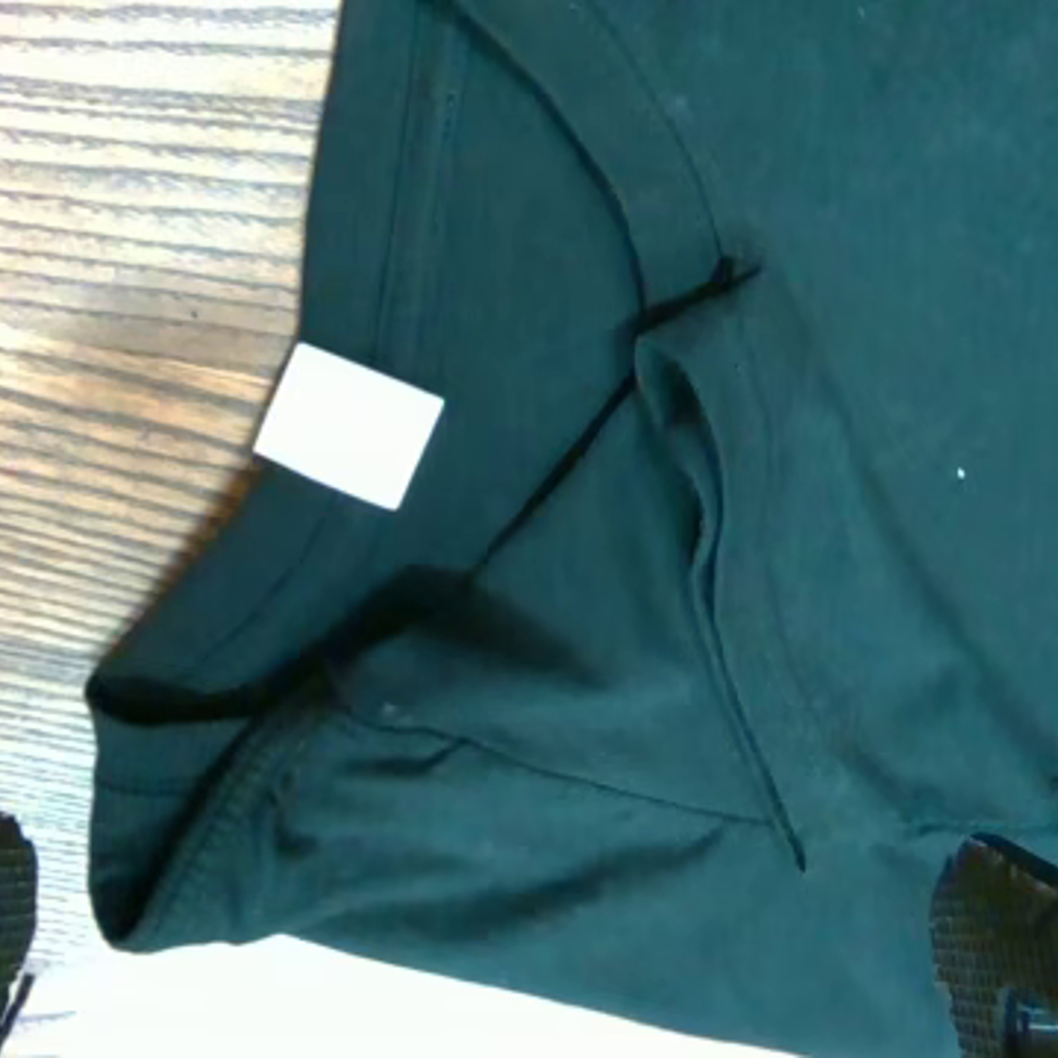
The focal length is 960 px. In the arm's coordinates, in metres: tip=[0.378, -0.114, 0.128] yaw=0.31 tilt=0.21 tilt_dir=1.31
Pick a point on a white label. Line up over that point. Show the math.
White label: at (348, 427)
Going straight down, the gripper lands at: (423, 514)
Offset right in the picture ≈ -0.016 m
Offset up in the picture ≈ 0.021 m
Picture right, in the arm's axes = (cos(yaw), sin(yaw)) = (cos(0.31), sin(0.31)) = (0.952, 0.305)
Picture up, in the arm's axes = (-sin(yaw), cos(yaw)) = (-0.305, 0.952)
Move = offset right × picture right + offset up × picture up = -0.016 × (0.952, 0.305) + 0.021 × (-0.305, 0.952) = (-0.022, 0.015) m
Goal = tip + move = (0.378, -0.114) + (-0.022, 0.015) = (0.356, -0.099) m
Distance to move = √((-0.022)² + 0.015²) = 0.027 m
Lined up before moving (within 0.02 m)? 0.027 ≥ 0.02, so no
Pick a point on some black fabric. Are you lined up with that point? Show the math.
Black fabric: at (894, 553)
Going straight down, the gripper lands at: (423, 514)
Offset right in the picture ≈ 0.118 m
Offset up in the picture ≈ -0.012 m
Picture right, in the arm's axes = (cos(yaw), sin(yaw)) = (cos(0.31), sin(0.31)) = (0.952, 0.305)
Picture up, in the arm's axes = (-sin(yaw), cos(yaw)) = (-0.305, 0.952)
Move = offset right × picture right + offset up × picture up = 0.118 × (0.952, 0.305) + (-0.012) × (-0.305, 0.952) = (0.116, 0.025) m
Goal = tip + move = (0.378, -0.114) + (0.116, 0.025) = (0.494, -0.089) m
Distance to move = √(0.116² + 0.025²) = 0.119 m
Lined up (within 0.02 m)? 0.119 ≥ 0.02, so no
